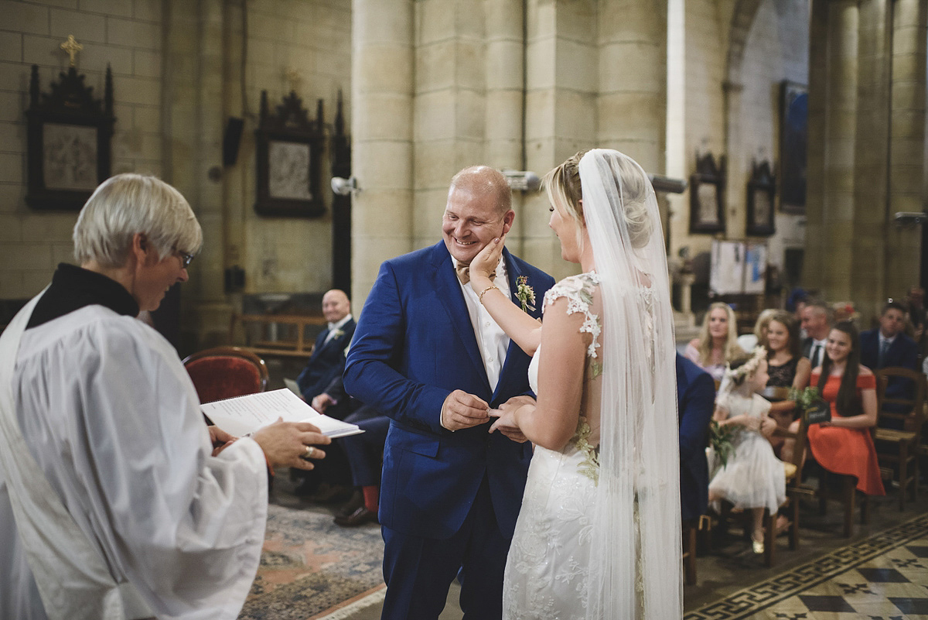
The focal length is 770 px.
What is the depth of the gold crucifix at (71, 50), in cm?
850.0
